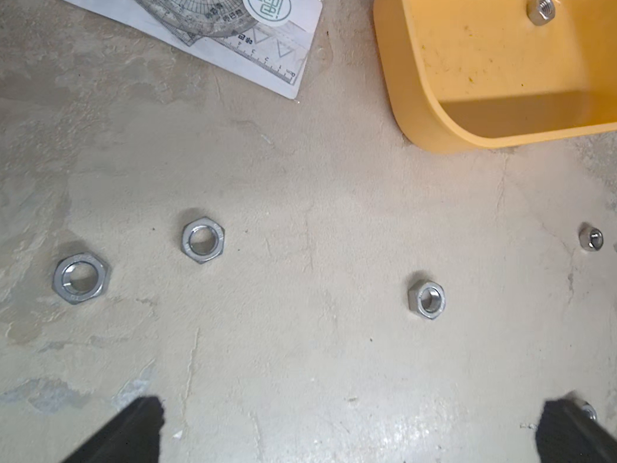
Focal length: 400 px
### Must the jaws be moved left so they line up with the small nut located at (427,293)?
nope

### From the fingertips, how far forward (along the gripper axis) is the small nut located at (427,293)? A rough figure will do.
0.17 m

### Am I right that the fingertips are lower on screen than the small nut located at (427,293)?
yep

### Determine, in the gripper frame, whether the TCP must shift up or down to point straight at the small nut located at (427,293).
down

